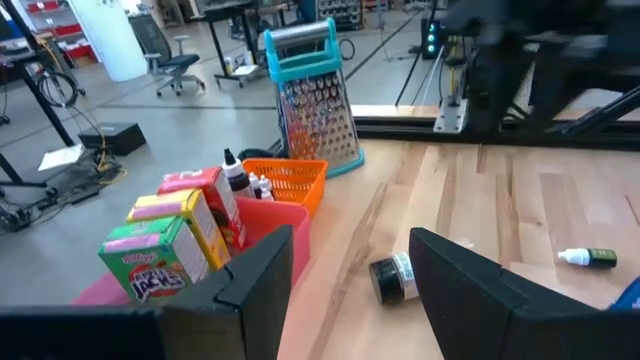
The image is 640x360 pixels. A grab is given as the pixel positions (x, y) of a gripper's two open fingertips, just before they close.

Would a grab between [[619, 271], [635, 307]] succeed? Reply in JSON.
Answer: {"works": false, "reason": "finger_hits_object"}

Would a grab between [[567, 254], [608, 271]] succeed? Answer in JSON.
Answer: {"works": false, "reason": "too_narrow"}

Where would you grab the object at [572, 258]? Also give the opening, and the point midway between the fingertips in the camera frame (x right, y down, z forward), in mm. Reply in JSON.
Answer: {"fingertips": [[555, 259], [620, 264]], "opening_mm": 58, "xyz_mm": [285, 85, 345]}

